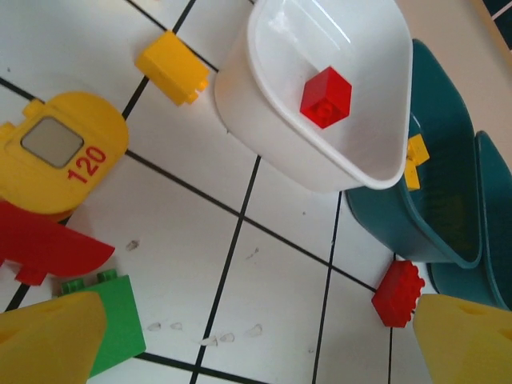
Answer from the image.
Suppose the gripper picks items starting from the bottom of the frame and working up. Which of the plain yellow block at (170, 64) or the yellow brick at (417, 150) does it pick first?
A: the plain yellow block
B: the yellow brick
B
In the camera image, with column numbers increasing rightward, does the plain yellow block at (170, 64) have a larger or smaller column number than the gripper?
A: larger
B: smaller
B
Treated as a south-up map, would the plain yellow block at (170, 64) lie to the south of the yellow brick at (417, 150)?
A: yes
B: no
A
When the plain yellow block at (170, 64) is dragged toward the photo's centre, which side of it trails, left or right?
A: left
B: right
A
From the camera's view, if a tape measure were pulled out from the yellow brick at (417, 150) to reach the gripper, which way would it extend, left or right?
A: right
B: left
B
